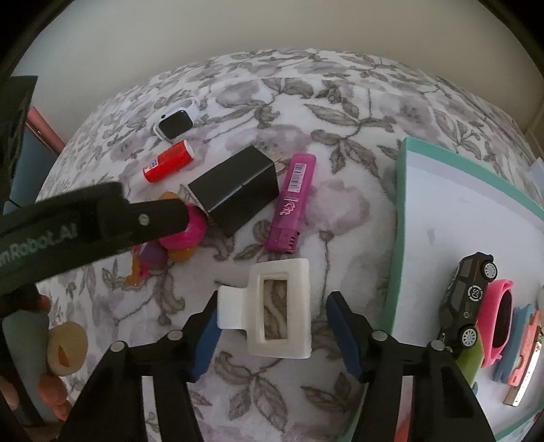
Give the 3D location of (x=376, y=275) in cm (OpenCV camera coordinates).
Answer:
(6.6, 2.4, 12.3)

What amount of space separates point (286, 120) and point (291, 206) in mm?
107

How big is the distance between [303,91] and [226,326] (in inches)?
9.55

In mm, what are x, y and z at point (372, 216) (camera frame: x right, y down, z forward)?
(69, -17, 138)

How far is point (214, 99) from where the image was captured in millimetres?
212

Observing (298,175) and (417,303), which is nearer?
(417,303)

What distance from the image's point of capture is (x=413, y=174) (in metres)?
0.140

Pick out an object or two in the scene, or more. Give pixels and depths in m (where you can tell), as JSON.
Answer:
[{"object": "pink band", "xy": [496, 319]}, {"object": "teal-rimmed white tray", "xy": [404, 203], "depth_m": 0.105}, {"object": "beige scrunchie", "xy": [66, 347]}, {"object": "dog", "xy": [183, 235]}, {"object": "black charger block", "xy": [234, 190], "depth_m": 0.117}, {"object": "black toy car", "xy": [465, 305]}]

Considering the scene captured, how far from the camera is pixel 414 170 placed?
140 mm

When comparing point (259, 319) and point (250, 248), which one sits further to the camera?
point (250, 248)

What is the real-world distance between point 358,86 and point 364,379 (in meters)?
0.261

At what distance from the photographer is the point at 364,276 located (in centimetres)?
12.5

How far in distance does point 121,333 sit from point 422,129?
14.04 inches

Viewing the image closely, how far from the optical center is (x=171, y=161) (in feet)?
0.562

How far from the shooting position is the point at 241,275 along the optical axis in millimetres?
138

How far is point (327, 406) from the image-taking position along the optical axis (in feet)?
0.323

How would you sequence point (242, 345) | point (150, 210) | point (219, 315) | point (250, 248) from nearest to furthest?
point (150, 210)
point (219, 315)
point (242, 345)
point (250, 248)

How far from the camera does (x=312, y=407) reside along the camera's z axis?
10.0 centimetres
